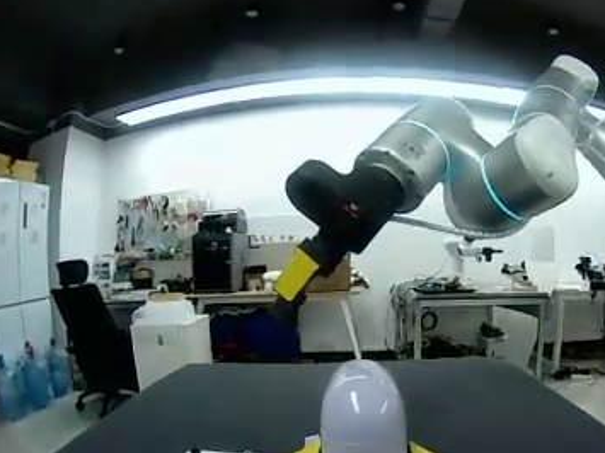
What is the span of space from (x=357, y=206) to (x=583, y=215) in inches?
141.23

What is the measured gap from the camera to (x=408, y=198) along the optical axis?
401 mm

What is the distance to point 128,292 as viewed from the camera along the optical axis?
3.137m

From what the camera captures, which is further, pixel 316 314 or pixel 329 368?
pixel 316 314

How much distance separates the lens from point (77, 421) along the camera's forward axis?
191.5cm

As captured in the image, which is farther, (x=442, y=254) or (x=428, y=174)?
(x=442, y=254)

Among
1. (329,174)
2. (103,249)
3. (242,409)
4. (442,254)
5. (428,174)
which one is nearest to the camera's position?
(329,174)

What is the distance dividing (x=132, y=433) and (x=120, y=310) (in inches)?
122.56

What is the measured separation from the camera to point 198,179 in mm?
3501

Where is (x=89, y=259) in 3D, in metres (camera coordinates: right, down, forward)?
(-2.364, 0.212, 3.471)

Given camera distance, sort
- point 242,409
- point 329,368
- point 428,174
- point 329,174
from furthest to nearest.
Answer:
1. point 329,368
2. point 242,409
3. point 428,174
4. point 329,174

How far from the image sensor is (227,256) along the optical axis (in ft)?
9.157

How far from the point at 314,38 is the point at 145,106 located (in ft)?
5.382

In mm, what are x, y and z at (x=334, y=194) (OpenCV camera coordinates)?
(31, -32, 358)

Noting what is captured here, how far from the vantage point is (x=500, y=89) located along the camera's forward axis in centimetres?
258.8

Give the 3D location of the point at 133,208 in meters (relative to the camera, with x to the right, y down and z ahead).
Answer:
(-1.820, -0.278, 3.597)

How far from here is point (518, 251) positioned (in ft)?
9.096

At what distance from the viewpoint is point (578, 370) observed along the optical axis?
2.243 metres

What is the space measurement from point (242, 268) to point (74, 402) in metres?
1.853

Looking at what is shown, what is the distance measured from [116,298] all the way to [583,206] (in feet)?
14.744

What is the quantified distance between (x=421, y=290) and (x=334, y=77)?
1.854m

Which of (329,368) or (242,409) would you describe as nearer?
(242,409)

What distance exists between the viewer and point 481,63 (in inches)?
107.38
